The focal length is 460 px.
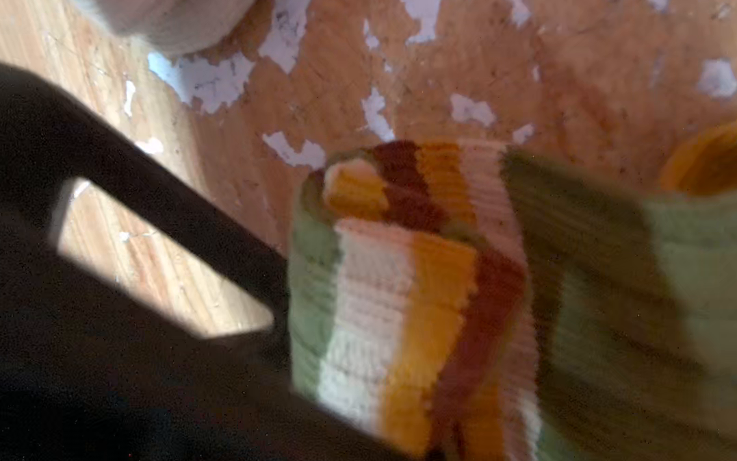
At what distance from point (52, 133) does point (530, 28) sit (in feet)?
0.302

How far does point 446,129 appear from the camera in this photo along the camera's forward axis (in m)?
0.100

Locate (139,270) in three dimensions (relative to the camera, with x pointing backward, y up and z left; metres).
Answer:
(-0.160, -0.012, 0.077)

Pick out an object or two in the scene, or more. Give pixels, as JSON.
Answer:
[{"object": "olive-green sock", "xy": [694, 341]}]

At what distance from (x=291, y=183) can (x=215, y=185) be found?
0.027 meters

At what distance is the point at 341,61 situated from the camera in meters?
0.107

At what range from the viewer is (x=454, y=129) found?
9.9cm

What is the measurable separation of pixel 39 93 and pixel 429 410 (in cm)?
8.4

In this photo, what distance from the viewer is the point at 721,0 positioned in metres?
0.073

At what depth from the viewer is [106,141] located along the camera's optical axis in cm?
8.5

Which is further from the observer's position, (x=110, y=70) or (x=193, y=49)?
(x=110, y=70)

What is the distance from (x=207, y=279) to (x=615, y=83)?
122 millimetres

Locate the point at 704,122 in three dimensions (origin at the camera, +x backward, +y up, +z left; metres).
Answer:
(-0.080, 0.018, -0.060)

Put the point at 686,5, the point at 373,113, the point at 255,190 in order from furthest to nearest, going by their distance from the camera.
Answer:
the point at 255,190 → the point at 373,113 → the point at 686,5

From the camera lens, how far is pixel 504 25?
89 mm

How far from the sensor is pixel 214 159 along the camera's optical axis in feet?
0.434

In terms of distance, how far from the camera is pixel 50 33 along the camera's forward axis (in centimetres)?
14.9

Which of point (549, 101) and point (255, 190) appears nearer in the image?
point (549, 101)
